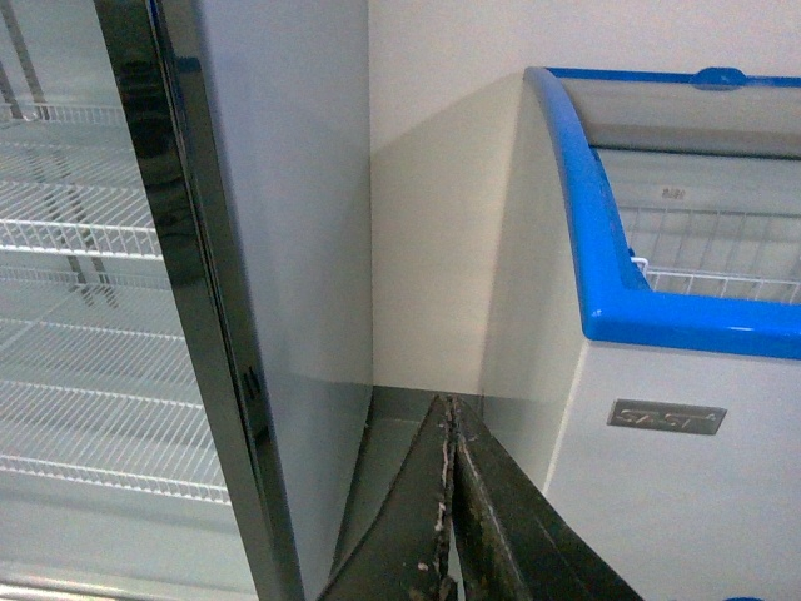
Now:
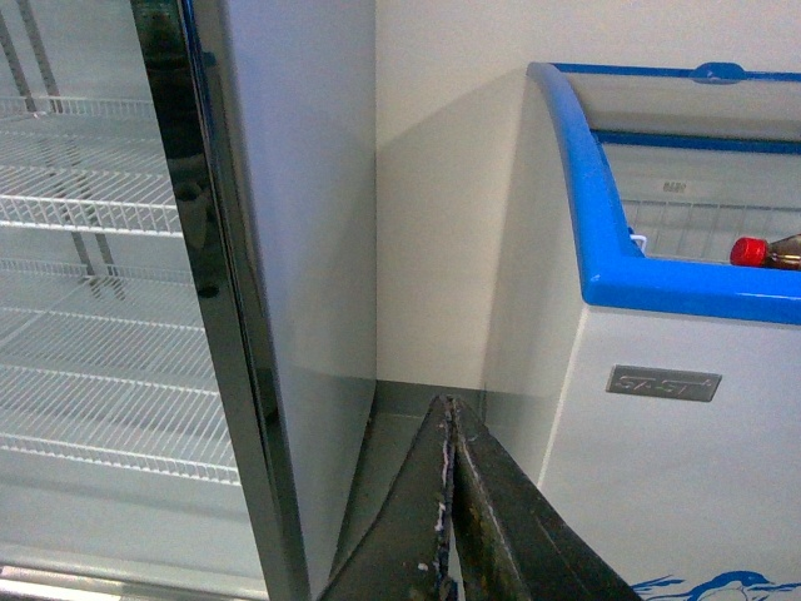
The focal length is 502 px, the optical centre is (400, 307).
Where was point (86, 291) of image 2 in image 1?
[78, 299]
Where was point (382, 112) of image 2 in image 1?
[376, 117]
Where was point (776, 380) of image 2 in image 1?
[783, 414]
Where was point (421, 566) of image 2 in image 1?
on the gripper
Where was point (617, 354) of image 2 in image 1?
[618, 388]
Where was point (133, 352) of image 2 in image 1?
[125, 364]
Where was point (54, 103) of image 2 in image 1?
[40, 110]
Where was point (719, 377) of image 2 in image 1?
[723, 411]
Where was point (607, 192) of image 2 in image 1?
[607, 214]
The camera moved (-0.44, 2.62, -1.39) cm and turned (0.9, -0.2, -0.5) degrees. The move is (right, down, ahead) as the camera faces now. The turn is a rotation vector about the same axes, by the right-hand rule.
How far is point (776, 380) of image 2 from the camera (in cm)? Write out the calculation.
Same point in image 1: (783, 414)
Lens distortion: small
Without the rotation = (783, 414) rotated by (-0.9, 0.2, 0.5) degrees = (786, 426)
Parallax in y = 426 − 380 = 46 px
Pixels from centre = 426 − 307 = 119 px
Depth = (focal length × move down − pixels from centre × move ahead) ÷ parallax = (502 × 2.62 − 119 × (-1.39)) ÷ 46 = (1315.24 − (-165.41)) ÷ 46 = 1480.65 ÷ 46 = 32.2 cm
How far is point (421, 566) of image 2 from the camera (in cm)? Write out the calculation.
Same point in image 1: it moves with the camera, so can't triangulate
Estimated depth ≈ 6.0 cm
